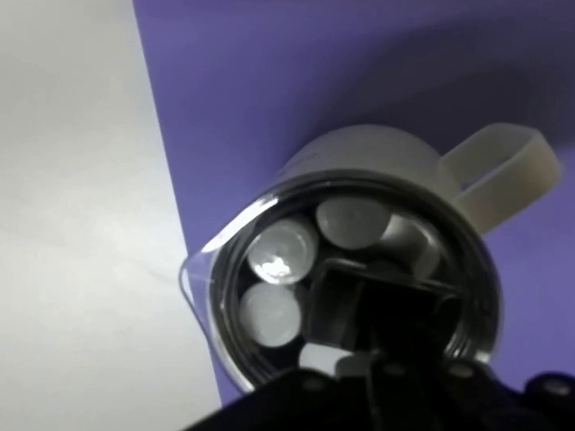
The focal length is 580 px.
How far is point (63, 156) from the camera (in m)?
0.255
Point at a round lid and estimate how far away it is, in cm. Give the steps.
Position in the image: (268, 306)
Endpoints: (270, 284), (270, 347)
Apparent span = 347 - 284 = 63 px
Real span ≈ 2.0 cm
Distance from the camera = focal length · real span / apparent span = 580 · 2.0 / 63 = 18.4 cm
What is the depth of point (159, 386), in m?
0.300
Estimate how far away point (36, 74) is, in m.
0.243
